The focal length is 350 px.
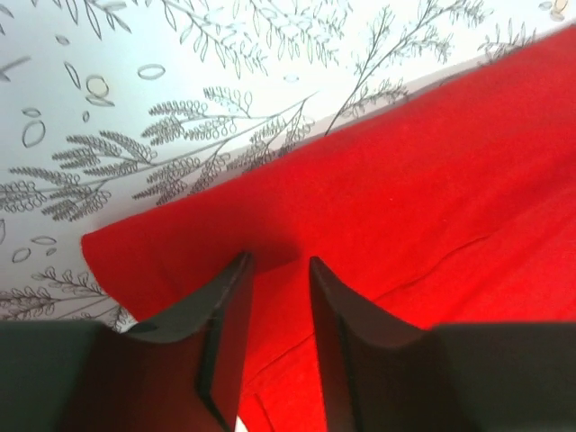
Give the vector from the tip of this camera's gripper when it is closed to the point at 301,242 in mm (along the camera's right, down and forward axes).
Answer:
(10, -8, -4)

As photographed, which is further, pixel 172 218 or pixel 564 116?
pixel 564 116

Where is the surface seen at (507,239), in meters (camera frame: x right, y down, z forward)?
(0.126, 0.011, 0.195)

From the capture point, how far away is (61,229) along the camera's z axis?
4.67 inches

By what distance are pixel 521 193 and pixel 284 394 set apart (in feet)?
0.53

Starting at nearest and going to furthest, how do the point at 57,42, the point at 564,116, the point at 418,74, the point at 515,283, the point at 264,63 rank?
the point at 57,42
the point at 264,63
the point at 418,74
the point at 564,116
the point at 515,283

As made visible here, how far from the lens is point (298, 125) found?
0.442 feet

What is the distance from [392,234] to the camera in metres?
0.16

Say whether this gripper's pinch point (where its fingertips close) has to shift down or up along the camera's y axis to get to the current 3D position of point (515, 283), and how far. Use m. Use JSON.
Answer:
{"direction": "down", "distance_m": 0.022}

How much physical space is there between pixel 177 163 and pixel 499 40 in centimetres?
14.7

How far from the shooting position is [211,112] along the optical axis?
121 millimetres

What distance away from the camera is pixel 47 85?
100 millimetres

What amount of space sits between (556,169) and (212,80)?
179 mm

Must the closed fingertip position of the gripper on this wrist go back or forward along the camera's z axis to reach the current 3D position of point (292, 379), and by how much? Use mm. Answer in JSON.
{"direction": "forward", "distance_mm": 34}

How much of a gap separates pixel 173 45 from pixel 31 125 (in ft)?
0.16

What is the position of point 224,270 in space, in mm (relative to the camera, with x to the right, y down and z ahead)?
(-19, 18, 121)

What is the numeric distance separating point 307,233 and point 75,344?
11.6cm

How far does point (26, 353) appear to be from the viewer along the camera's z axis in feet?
0.10

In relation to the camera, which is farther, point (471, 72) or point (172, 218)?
point (471, 72)

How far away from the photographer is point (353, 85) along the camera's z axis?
0.446 ft

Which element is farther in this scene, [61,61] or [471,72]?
[471,72]

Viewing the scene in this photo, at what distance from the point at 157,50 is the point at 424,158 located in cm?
10.9

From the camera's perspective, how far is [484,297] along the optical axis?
0.21 metres

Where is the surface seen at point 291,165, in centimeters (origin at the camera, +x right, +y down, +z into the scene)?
(0.4, -2.0, 13.2)

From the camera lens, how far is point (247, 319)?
0.443 ft

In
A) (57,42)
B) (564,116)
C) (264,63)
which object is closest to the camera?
(57,42)

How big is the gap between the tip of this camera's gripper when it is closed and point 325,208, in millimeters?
31
